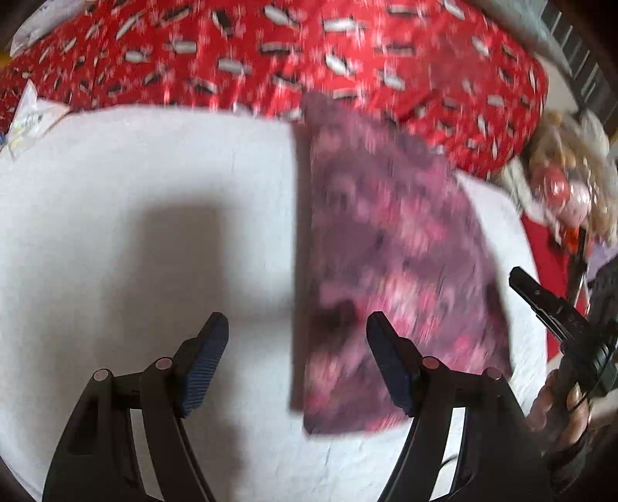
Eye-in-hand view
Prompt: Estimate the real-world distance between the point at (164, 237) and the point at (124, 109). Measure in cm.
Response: approx. 29.0 cm

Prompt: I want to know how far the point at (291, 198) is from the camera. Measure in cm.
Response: approx. 22.3 cm

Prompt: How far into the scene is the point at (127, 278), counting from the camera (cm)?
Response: approx. 15.3 cm

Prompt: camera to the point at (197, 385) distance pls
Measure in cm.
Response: approx. 6.9 cm

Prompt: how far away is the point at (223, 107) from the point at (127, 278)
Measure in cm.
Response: approx. 29.8 cm

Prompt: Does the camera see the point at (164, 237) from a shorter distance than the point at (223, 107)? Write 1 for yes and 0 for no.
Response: 1

